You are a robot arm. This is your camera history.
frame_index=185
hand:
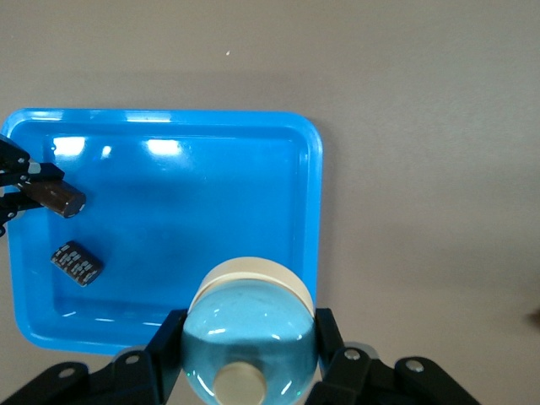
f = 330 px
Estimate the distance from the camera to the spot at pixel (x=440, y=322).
About 34.9 cm

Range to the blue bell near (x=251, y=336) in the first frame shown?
About 12.1 cm

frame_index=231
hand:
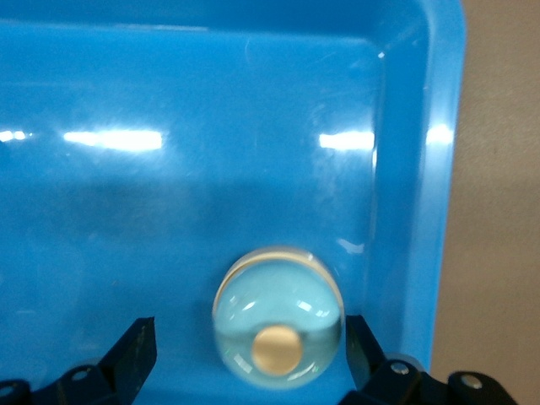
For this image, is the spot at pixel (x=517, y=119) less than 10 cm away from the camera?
No

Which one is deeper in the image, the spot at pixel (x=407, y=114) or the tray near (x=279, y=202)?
The tray near (x=279, y=202)

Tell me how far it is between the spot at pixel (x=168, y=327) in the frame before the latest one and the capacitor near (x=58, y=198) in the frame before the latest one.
About 25.9 cm

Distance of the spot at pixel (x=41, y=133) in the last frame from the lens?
About 17.1 cm

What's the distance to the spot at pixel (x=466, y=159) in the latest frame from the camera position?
About 16.5 cm

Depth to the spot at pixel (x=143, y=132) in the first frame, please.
About 34.2 cm

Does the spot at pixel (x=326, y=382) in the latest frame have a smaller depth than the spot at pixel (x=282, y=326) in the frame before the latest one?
No

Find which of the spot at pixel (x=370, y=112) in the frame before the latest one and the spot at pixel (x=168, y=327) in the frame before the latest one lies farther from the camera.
The spot at pixel (x=370, y=112) in the frame before the latest one

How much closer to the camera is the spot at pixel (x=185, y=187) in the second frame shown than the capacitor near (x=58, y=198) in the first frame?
15.3 cm

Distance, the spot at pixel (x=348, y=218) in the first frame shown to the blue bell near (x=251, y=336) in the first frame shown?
About 24.1 cm

